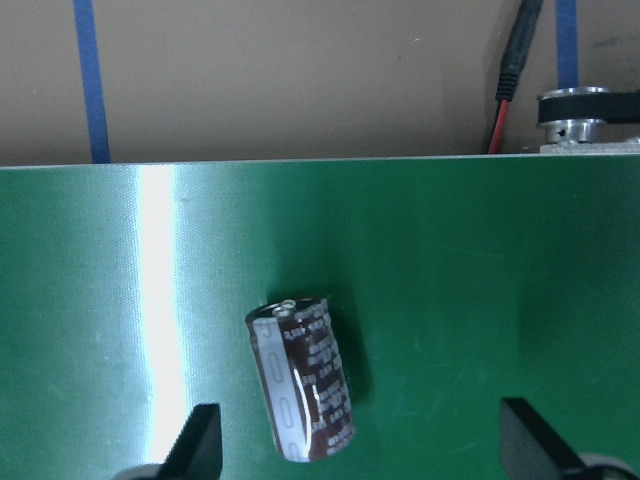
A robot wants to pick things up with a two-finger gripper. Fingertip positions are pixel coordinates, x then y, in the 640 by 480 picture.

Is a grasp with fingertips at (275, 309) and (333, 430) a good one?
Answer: No

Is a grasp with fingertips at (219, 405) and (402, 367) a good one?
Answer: Yes

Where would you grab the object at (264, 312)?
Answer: [[239, 384], [371, 355]]

